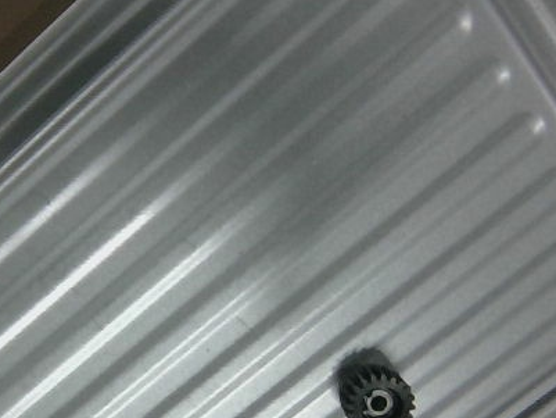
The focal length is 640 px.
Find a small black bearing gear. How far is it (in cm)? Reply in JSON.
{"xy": [376, 396], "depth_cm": 20.1}
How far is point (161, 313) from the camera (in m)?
0.199
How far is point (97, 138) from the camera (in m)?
0.185
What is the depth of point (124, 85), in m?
0.182
